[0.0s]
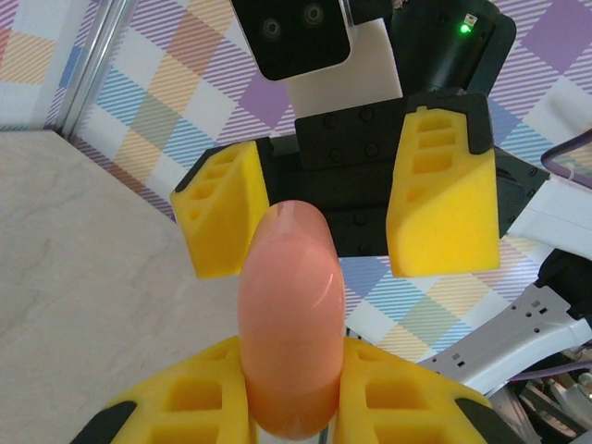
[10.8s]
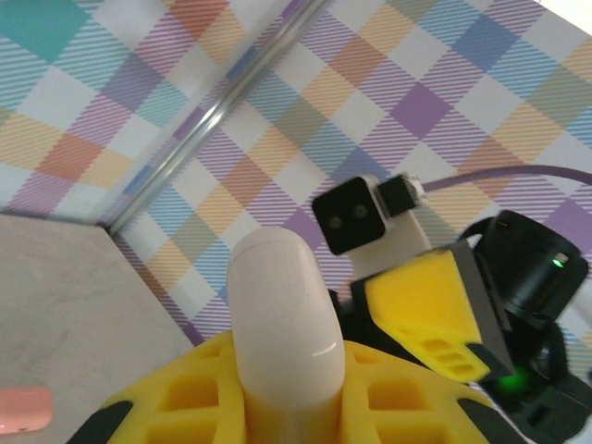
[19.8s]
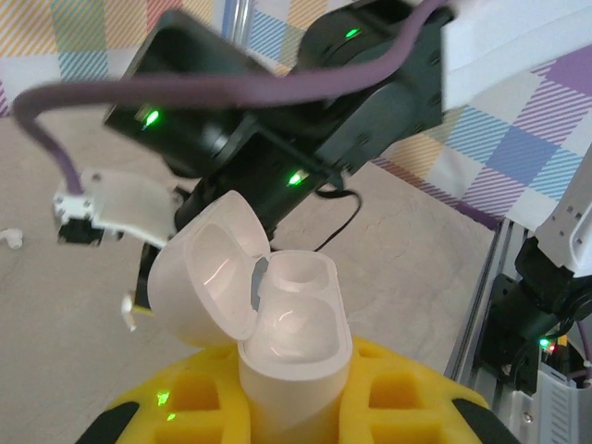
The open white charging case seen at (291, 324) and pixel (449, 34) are 16.6 cm apart.
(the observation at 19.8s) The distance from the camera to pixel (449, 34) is 17.0 cm.
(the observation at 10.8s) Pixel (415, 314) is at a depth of 11.9 cm.
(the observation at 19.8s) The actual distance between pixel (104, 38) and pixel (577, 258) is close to 77.0 cm.
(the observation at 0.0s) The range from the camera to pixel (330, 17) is 13.7 cm.
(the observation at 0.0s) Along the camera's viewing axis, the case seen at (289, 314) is 6.1 cm out.
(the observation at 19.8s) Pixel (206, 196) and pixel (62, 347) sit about 21.7 cm from each other.
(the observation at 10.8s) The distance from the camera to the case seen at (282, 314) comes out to 6.5 cm.
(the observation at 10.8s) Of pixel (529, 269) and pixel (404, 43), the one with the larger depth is pixel (404, 43).
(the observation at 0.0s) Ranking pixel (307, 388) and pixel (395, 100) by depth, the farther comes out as pixel (395, 100).
